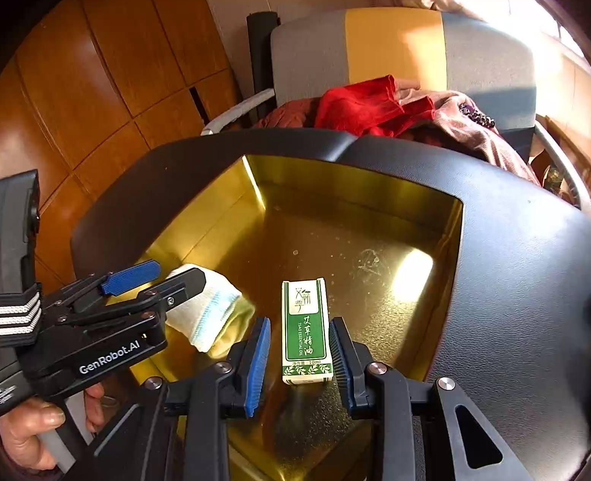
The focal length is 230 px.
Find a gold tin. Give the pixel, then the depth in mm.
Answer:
[355,178], 238 mm

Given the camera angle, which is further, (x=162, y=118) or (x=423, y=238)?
(x=162, y=118)

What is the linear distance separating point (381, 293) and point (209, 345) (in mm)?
155

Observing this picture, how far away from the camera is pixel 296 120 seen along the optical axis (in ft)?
2.254

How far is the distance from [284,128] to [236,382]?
0.530m

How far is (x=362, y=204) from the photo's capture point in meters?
0.257

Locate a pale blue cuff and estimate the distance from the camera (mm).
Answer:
(211, 311), 172 mm

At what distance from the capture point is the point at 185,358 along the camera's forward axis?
0.621ft

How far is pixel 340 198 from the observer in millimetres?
270

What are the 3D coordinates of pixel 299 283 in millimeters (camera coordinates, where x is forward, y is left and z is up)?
(164, -3, -30)

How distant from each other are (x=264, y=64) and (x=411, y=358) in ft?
4.189

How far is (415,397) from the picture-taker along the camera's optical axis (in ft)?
0.191

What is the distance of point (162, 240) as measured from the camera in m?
0.233

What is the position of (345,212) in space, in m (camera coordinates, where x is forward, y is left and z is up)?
(0.261, -0.056, 0.033)

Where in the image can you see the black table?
[525, 299]

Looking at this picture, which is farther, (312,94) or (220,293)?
(312,94)

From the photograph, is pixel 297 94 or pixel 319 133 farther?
pixel 297 94

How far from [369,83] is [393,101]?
8.89 inches

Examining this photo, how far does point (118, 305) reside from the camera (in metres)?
0.095

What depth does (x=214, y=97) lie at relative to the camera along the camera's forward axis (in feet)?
3.895
